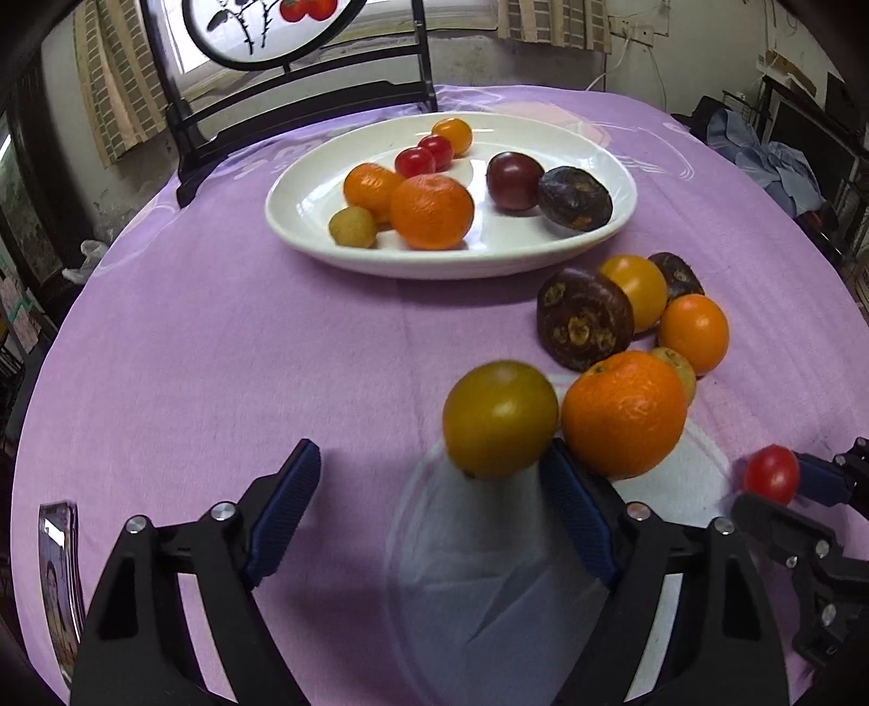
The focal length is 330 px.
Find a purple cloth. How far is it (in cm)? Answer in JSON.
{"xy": [218, 353], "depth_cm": 16.0}
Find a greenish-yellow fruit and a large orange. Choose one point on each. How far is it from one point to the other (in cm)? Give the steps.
Greenish-yellow fruit: at (500, 420), depth ≈ 9.4 cm
Large orange: at (623, 414), depth ≈ 8.3 cm
Gap across the image ≈ 3.5 cm
Depth gap = 9.4 − 8.3 = 1.1 cm
Distance = √(gap across the image² + depth gap²) = √(3.5² + 1.1²) = 3.7 cm
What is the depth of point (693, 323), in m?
0.11
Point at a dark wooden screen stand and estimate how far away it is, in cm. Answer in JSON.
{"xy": [304, 114], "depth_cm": 33.0}
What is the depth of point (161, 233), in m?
0.27
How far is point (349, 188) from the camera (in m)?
0.17
